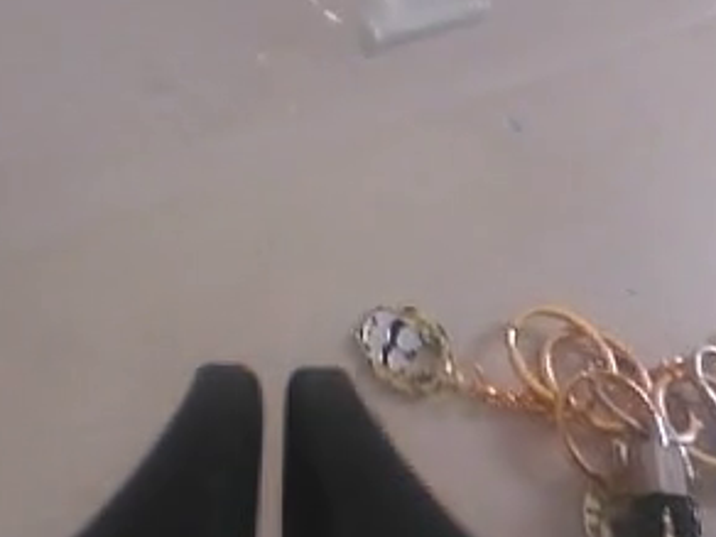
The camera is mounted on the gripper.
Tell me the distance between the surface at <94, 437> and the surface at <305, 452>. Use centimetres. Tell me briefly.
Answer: Somewhere around 15.8 cm.
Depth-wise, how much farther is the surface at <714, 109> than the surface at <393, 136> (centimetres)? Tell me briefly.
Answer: Roughly 6.4 cm farther from the camera.
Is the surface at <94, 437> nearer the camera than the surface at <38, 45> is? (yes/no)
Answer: Yes.
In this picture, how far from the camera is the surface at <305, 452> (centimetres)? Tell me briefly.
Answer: The surface at <305, 452> sits about 9.8 cm away.
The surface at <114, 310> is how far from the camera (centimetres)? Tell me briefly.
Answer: That's 26.5 cm.
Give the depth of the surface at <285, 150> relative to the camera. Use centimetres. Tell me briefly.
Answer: About 31.1 cm.
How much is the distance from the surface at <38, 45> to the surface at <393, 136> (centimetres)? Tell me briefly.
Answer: I get 9.8 cm.
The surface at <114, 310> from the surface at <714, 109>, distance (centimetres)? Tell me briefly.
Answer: Around 22.0 cm.
